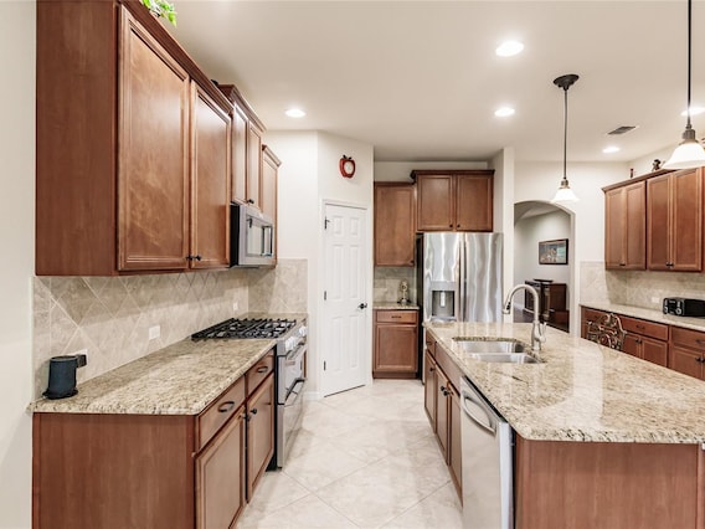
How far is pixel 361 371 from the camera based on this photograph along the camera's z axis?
4503 mm

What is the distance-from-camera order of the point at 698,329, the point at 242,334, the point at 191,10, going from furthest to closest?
the point at 698,329
the point at 242,334
the point at 191,10

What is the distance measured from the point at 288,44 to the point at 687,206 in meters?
4.01

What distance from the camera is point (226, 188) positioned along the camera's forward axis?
2.48 metres

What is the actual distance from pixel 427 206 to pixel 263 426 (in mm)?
3472

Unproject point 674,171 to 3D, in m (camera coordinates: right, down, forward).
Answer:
(3.28, -0.94, 3.87)

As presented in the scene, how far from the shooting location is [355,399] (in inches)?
160

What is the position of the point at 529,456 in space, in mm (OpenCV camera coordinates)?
(590, 639, 1274)

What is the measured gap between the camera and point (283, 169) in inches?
159

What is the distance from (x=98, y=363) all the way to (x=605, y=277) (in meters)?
5.74

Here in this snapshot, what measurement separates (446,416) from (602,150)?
4.13 metres

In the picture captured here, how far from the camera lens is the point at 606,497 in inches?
49.5

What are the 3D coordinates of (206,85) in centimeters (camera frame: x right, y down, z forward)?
(-81, -100, 215)

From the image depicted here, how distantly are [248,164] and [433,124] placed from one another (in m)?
1.96

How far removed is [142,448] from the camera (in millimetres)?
1439

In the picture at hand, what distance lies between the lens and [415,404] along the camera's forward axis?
3.93m

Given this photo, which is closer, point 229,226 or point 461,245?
point 229,226

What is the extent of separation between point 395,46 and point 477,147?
2.51m

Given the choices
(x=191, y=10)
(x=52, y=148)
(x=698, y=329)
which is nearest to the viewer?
(x=52, y=148)

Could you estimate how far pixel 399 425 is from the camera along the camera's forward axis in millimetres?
3397

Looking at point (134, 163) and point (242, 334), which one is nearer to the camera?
point (134, 163)

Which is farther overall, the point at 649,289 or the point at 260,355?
the point at 649,289

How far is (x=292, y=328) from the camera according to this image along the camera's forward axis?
3.01m
